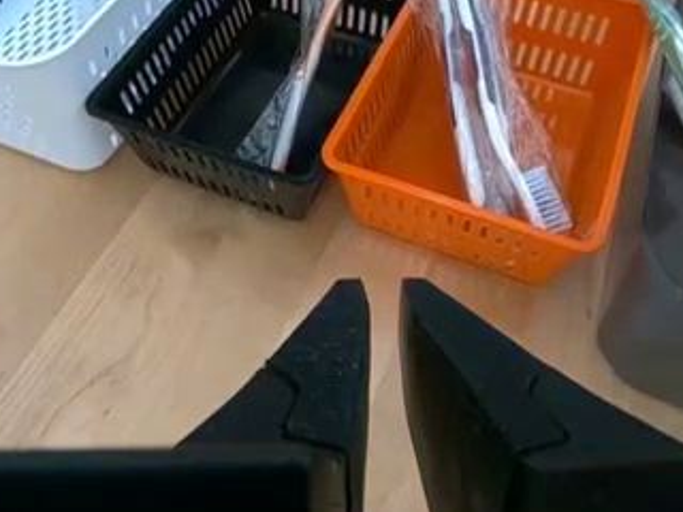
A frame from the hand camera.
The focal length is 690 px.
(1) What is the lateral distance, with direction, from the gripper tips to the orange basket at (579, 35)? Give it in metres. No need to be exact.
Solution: 0.12 to the right
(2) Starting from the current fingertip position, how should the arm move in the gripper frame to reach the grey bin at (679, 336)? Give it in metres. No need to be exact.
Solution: 0.11 to the right, then 0.07 down, then 0.10 forward
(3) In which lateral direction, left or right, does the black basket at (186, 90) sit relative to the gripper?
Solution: left
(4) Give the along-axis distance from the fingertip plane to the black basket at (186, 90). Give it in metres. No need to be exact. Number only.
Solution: 0.26
